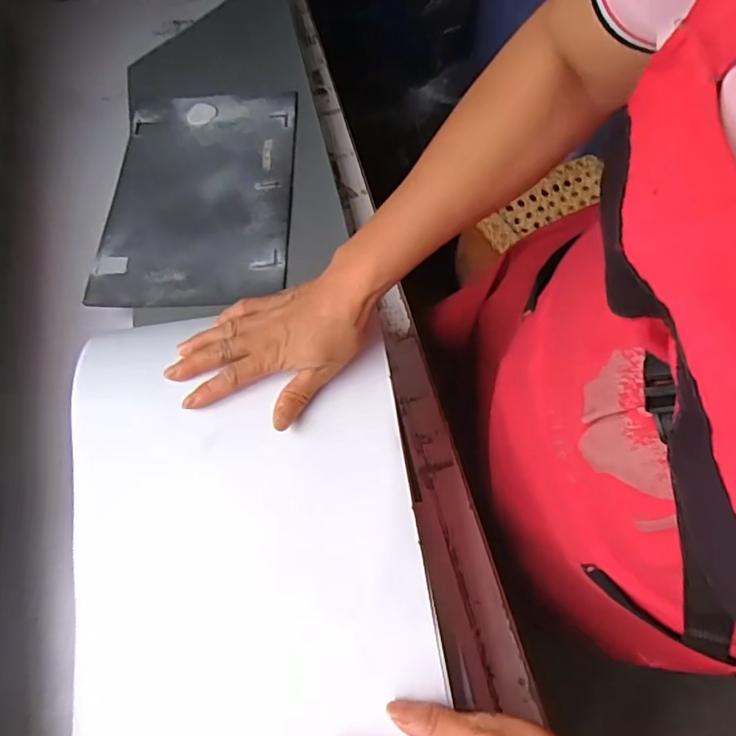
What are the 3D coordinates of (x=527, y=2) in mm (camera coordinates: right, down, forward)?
(337, -773, 1158)

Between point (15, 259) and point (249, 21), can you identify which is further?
point (249, 21)

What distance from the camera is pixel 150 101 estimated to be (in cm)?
76.9

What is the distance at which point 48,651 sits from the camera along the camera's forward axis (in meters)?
0.677

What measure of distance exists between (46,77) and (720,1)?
3.125ft

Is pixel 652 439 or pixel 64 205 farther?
pixel 64 205

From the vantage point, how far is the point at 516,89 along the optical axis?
1.165ft

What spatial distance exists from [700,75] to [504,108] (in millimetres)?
177

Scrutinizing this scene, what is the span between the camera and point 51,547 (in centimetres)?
77.4

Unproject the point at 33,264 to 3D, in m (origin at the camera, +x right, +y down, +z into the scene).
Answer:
(-0.479, -0.149, 0.784)

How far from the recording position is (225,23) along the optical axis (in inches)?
33.75

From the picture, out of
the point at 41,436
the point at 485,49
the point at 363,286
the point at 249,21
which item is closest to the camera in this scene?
the point at 363,286

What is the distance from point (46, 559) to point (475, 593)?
0.616 meters

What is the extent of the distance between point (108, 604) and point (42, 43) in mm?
867

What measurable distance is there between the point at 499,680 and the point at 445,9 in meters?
1.224

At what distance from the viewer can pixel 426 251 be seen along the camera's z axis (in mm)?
408

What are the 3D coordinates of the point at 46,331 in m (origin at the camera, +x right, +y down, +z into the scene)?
(-0.459, -0.052, 0.782)

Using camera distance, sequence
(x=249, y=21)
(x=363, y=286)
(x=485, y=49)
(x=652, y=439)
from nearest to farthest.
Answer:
(x=652, y=439) → (x=363, y=286) → (x=249, y=21) → (x=485, y=49)

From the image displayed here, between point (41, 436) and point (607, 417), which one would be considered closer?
point (607, 417)

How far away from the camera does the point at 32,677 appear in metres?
0.638

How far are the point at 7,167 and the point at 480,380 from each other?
2.464 feet

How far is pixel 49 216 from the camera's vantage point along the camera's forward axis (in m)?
0.810

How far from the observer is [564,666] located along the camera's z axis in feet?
3.520
